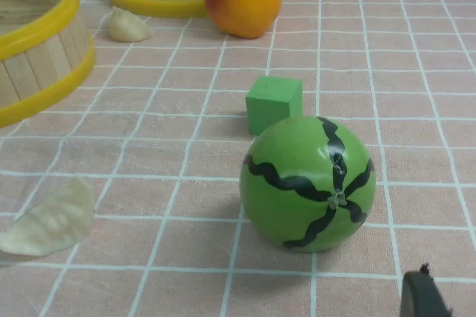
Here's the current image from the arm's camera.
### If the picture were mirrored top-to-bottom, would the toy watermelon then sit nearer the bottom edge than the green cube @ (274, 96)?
No.

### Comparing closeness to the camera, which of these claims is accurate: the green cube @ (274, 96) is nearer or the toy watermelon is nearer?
The toy watermelon is nearer.

